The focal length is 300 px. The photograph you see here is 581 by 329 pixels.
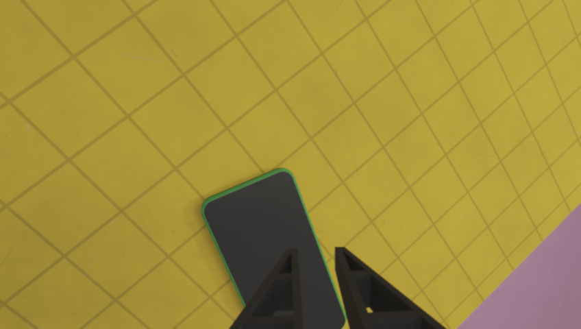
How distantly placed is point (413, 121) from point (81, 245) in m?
0.266

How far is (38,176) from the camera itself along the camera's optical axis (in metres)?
0.188

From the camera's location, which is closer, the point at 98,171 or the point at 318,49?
the point at 98,171

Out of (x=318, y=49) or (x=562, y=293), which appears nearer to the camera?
(x=318, y=49)

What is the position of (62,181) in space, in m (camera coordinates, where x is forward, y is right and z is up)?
(0.191, -0.146, -0.011)

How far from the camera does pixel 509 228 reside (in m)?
0.299

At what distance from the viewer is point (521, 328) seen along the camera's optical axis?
4.231 ft

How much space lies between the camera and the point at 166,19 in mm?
195

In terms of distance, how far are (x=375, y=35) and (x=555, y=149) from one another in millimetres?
229

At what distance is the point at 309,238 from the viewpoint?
23.4 centimetres

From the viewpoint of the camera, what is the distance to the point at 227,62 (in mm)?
208

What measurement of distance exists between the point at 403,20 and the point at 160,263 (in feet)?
0.864

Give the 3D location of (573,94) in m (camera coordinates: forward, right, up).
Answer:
(0.298, 0.282, 0.070)

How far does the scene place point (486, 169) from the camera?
0.925 ft

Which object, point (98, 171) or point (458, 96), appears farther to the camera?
point (458, 96)

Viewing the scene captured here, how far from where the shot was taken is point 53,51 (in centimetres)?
18.1

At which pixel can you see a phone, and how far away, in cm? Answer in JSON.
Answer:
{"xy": [262, 236], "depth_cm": 22.3}

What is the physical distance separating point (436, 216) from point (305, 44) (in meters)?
0.191
